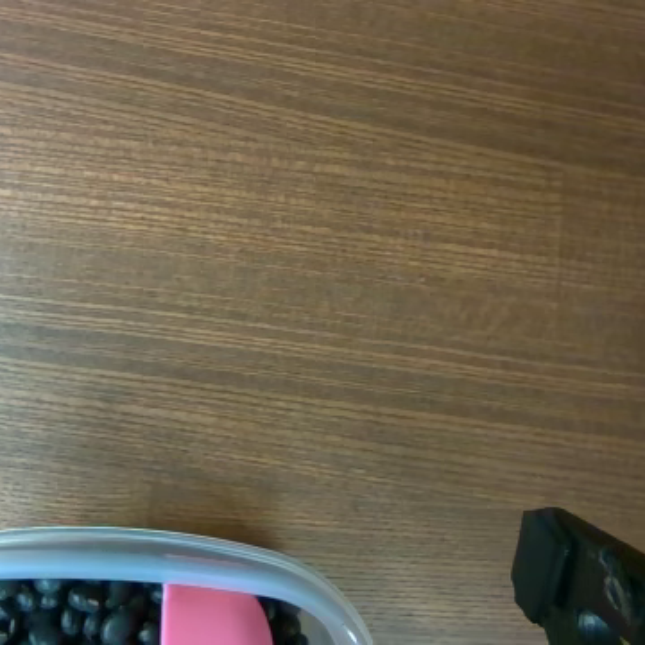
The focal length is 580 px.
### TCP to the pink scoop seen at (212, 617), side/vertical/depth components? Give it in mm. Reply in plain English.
Seen from the gripper's frame, the fingertips reach the pink scoop seen at (212, 617) by moving 12 millimeters to the left, 81 millimeters down and 48 millimeters forward.

